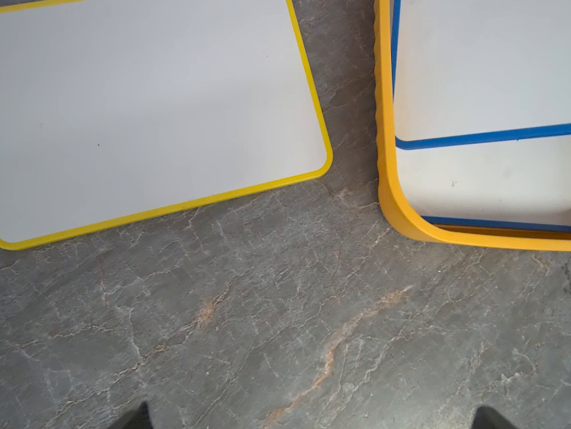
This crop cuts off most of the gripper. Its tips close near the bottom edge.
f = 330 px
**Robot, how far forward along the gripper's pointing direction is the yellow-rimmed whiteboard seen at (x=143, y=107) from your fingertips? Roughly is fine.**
Still 26 cm.

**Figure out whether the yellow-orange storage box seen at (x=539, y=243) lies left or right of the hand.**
Right, no doubt.

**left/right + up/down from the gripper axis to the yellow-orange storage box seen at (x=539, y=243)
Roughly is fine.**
It's 18 cm right and 2 cm down.

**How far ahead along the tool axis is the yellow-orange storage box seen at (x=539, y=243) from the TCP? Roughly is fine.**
16 cm or so.

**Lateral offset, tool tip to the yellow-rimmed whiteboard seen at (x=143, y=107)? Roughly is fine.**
Roughly 15 cm left.

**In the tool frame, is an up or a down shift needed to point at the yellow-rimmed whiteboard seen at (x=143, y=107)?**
It's up.

